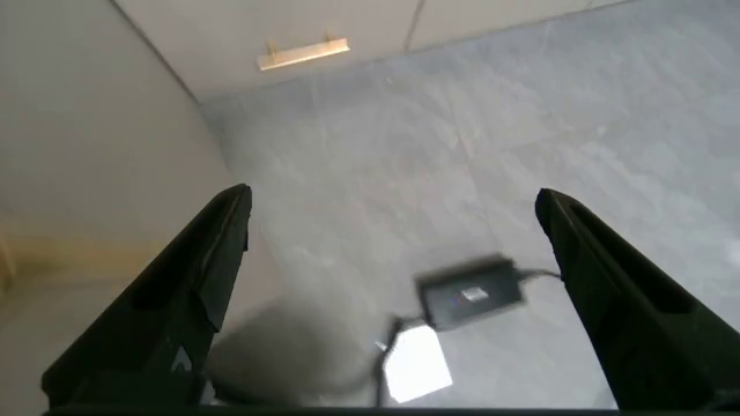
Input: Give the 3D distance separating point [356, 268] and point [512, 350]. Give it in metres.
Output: 0.360 m
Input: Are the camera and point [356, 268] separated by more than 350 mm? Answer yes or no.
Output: yes
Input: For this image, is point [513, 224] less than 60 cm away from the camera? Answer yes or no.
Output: no
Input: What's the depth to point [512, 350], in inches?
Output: 30.4 in
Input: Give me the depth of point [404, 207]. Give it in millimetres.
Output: 798 mm
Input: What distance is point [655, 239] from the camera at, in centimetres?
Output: 82.8 cm
